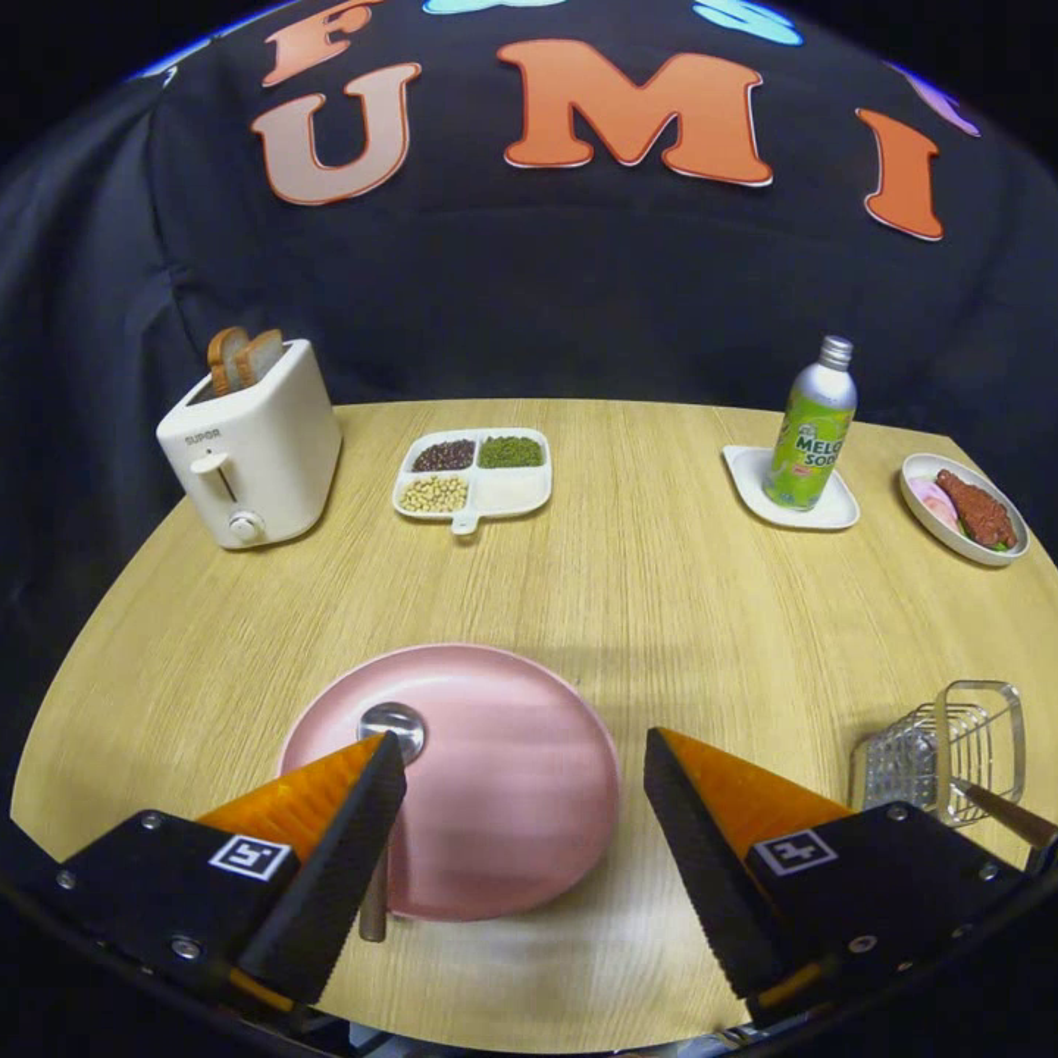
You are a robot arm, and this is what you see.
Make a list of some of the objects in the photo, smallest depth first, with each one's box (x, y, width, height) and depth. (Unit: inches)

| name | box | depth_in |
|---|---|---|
| pink plate | [281, 644, 338, 277] | 9.8 |
| green soda bottle | [763, 335, 94, 176] | 13.7 |
| white toaster | [156, 339, 186, 211] | 14.7 |
| bread slice | [228, 329, 56, 60] | 15.1 |
| white divided tray | [392, 428, 161, 108] | 18.4 |
| white divided tray | [721, 445, 139, 85] | 19.7 |

